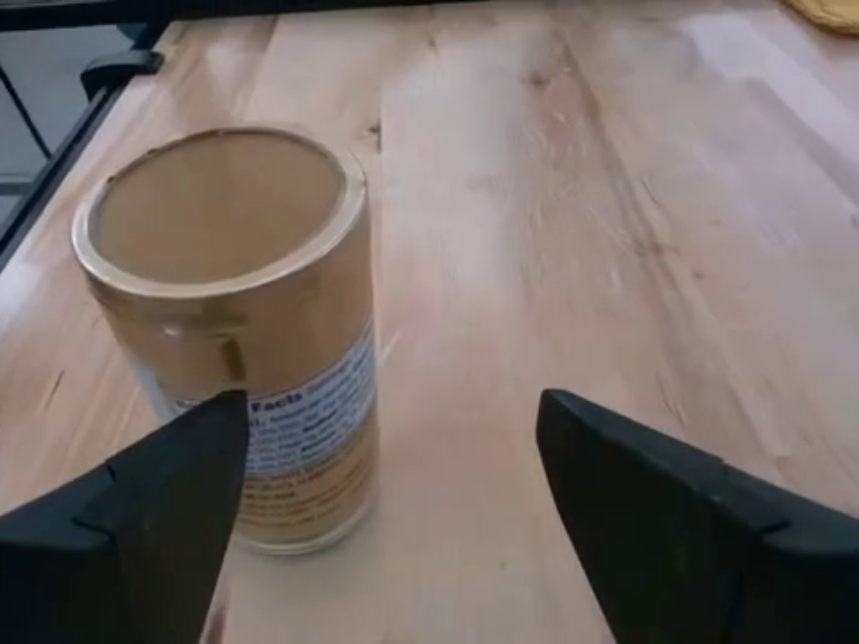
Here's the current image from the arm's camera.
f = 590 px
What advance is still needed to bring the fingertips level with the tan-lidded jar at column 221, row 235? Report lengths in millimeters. About 38 millimeters
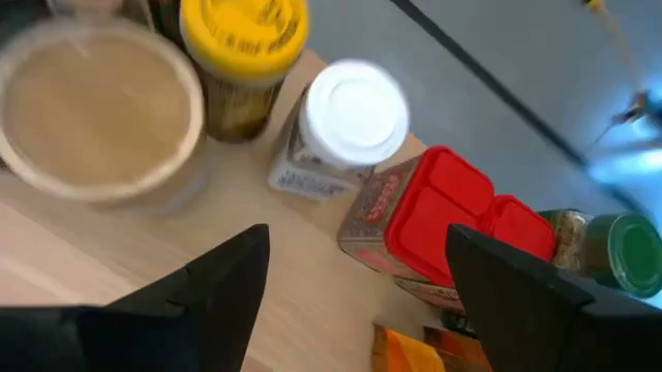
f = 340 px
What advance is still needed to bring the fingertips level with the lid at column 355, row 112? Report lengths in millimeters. About 44 millimeters
